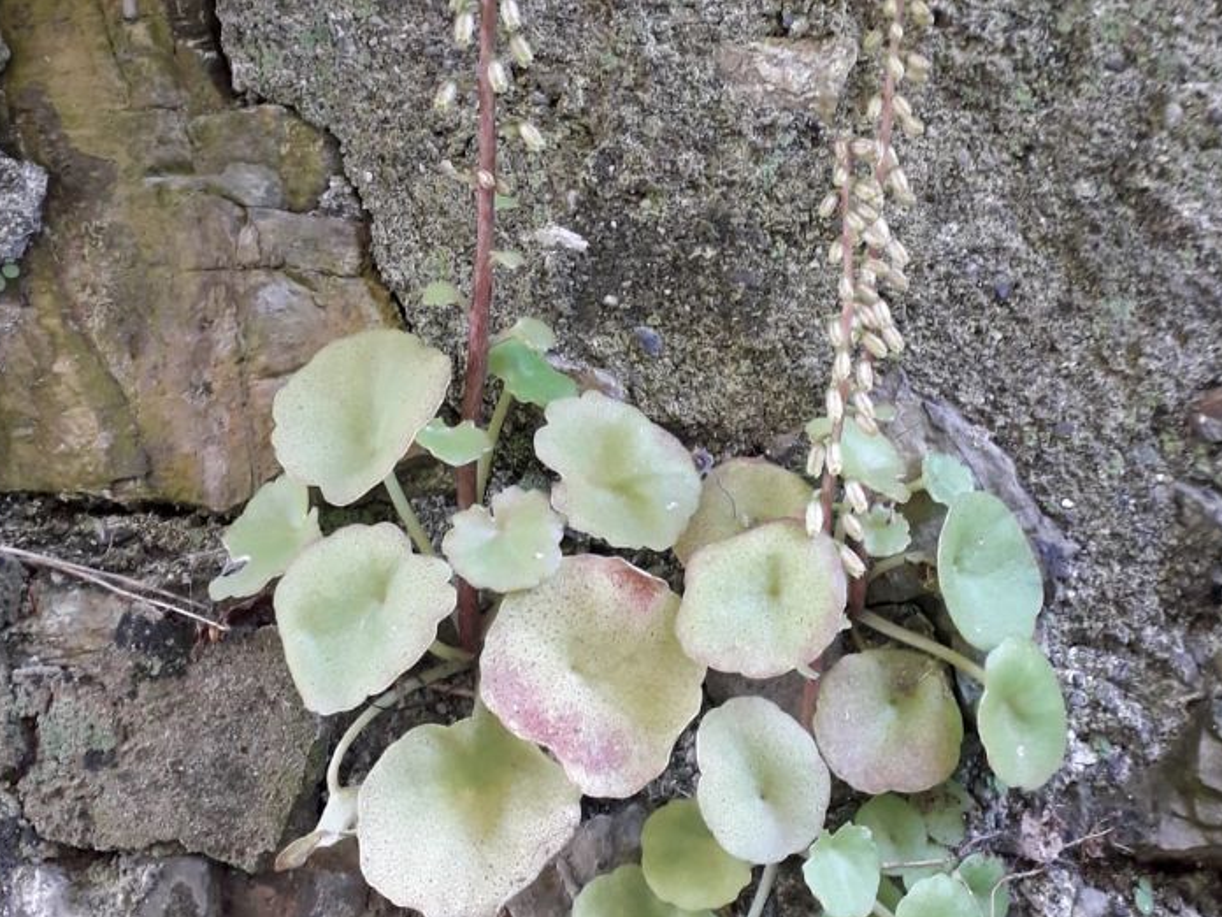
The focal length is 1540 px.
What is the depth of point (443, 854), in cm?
36.4
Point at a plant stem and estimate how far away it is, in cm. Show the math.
Pixel: (926, 645)
Endpoints: (862, 613), (985, 675)
Apparent size = sqrt((985 - 862)**2 + (675 - 613)**2) = 138 px
True size ~ 3.5 cm
Depth = focal length * true size / apparent size = 1540 * 3.5 / 138 = 39.1 cm
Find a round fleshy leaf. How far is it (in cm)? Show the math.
Pixel: (594, 671)
Endpoints: (548, 580), (645, 784)
Apparent size = sqrt((645 - 548)**2 + (784 - 580)**2) = 226 px
True size ~ 5.4 cm
Depth = focal length * true size / apparent size = 1540 * 5.4 / 226 = 36.8 cm
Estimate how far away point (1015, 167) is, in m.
0.425
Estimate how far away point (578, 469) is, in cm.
38.8
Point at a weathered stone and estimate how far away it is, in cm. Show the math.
Pixel: (160, 736)
Endpoints: (13, 671), (302, 796)
Apparent size = sqrt((302 - 13)**2 + (796 - 671)**2) = 315 px
True size ~ 8.4 cm
Depth = focal length * true size / apparent size = 1540 * 8.4 / 315 = 41.1 cm
